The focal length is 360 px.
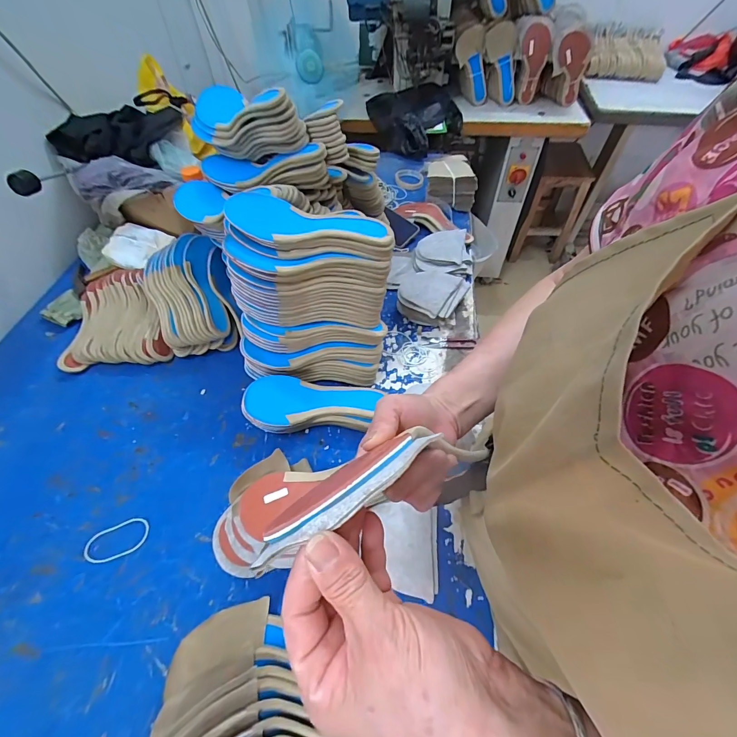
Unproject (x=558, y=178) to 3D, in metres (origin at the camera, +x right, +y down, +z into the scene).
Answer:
(0.786, -0.786, 1.471)

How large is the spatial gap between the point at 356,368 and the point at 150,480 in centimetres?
36.5

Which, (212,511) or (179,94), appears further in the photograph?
(179,94)

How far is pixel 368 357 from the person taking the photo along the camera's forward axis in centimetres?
60.8

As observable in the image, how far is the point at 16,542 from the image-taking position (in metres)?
0.499

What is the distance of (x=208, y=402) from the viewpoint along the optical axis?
2.085ft

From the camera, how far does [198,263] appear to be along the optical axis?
2.230ft

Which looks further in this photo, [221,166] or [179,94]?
[179,94]

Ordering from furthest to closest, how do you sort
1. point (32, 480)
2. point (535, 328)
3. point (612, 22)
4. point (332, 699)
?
point (612, 22) > point (32, 480) > point (535, 328) > point (332, 699)

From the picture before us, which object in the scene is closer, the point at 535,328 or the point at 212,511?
the point at 535,328

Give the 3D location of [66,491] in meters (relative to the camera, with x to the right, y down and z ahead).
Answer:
(-0.458, 0.186, 0.541)

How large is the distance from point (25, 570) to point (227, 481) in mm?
273

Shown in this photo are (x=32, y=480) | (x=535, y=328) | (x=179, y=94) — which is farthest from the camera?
(x=179, y=94)

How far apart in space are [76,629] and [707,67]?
7.338 ft

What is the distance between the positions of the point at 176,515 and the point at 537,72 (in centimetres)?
158.1

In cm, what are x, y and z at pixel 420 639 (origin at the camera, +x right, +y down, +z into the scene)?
(2.2, 11.3, 14.9)

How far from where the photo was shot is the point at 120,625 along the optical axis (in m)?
0.448

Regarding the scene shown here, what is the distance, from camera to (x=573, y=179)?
4.817 feet

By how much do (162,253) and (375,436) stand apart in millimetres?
635

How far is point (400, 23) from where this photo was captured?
104.9 centimetres

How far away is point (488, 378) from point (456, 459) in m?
0.098

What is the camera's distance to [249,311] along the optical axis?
0.549 m

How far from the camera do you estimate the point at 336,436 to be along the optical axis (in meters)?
0.594
